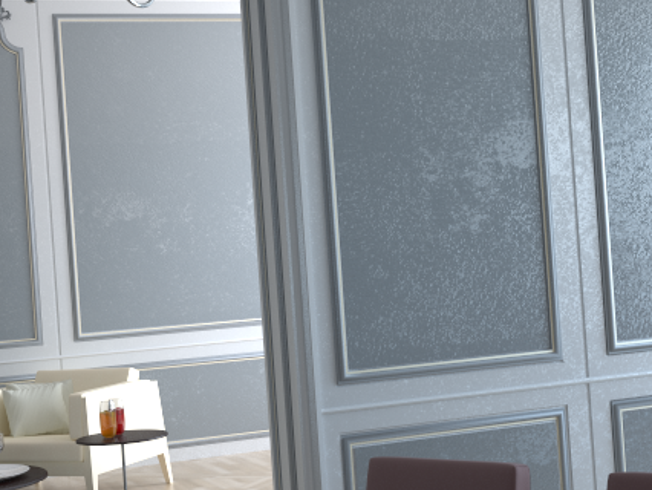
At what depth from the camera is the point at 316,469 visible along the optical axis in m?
4.27

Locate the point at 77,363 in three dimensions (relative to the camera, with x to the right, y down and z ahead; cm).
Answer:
(-140, 67, 764)

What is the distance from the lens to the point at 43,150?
24.9 ft

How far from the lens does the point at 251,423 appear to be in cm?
801

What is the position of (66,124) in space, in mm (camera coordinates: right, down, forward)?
(-1458, -675, 7645)

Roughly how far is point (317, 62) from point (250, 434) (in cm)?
408

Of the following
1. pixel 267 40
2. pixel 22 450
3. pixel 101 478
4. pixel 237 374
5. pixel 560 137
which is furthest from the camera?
pixel 237 374

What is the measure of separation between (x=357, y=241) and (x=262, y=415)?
3867mm

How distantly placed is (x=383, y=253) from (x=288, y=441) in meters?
0.67

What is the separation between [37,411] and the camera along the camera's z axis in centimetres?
693

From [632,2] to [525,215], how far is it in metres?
0.87

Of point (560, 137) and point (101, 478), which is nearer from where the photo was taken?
point (560, 137)

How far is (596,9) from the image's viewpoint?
4.67 m

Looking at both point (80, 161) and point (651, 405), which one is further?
point (80, 161)

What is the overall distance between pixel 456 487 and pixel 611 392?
4.87 ft

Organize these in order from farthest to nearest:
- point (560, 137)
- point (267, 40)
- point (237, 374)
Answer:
point (237, 374), point (560, 137), point (267, 40)

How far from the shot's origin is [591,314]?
4640mm

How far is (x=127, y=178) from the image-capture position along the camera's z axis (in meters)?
7.77

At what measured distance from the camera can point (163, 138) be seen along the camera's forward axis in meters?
7.85

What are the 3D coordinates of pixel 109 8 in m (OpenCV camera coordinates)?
(-1.24, -1.35, 7.76)

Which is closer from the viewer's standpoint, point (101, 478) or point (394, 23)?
point (394, 23)

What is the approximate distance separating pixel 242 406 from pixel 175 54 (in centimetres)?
209

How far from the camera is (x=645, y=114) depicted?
4739mm
